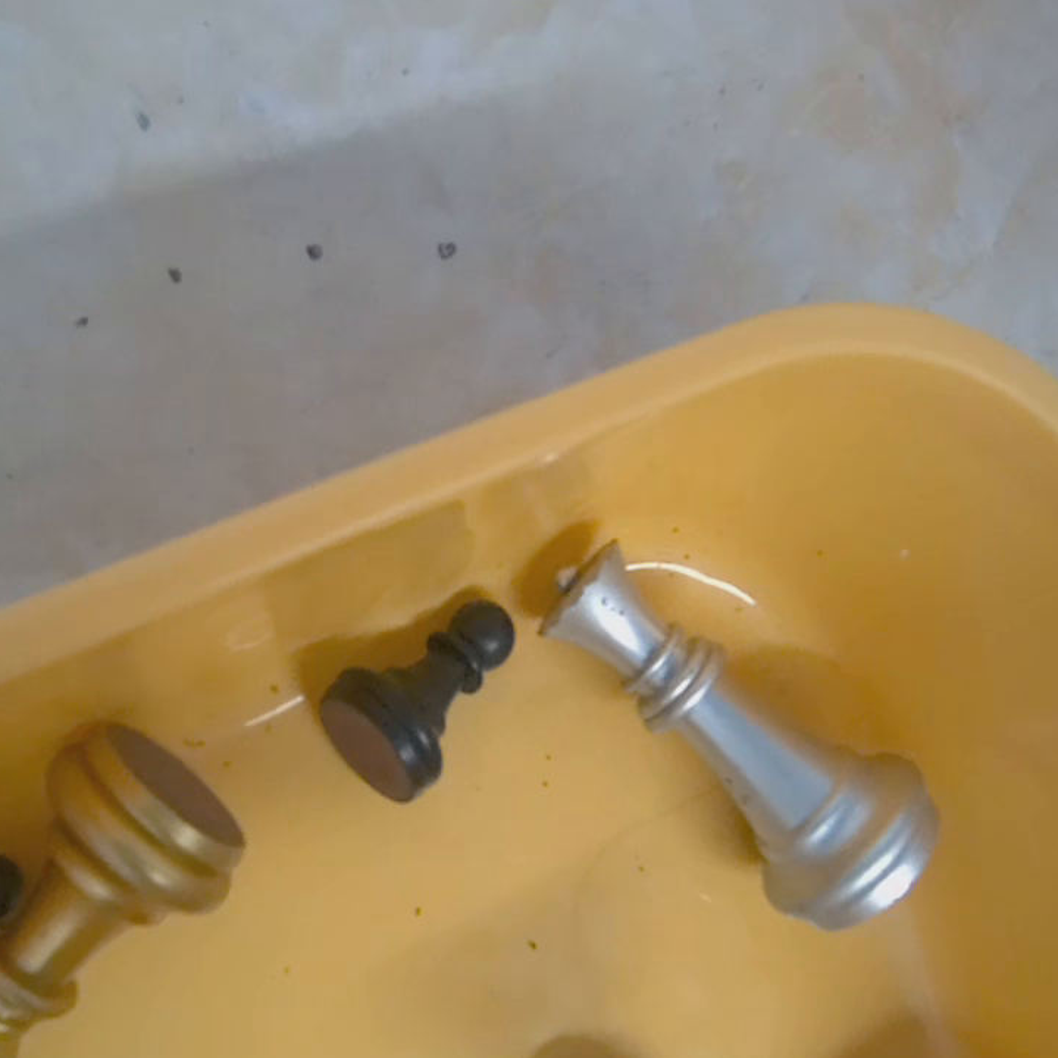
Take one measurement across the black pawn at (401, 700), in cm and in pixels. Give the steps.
Actual size ≈ 2.7 cm
Edge pixels: (358, 777), (449, 617)
Size in the image = √((449 − 358)² + (777 − 617)²) = 184 px
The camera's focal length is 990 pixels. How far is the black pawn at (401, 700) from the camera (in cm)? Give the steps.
Depth = focal length × actual size / size in the image = 990 × 2.7 / 184 = 14.5 cm
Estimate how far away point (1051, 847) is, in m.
0.147
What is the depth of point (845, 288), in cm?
18.5
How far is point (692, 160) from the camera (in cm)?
17.9
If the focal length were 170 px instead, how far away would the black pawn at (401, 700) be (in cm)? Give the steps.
Depth = focal length × actual size / size in the image = 170 × 2.7 / 184 = 2.5 cm
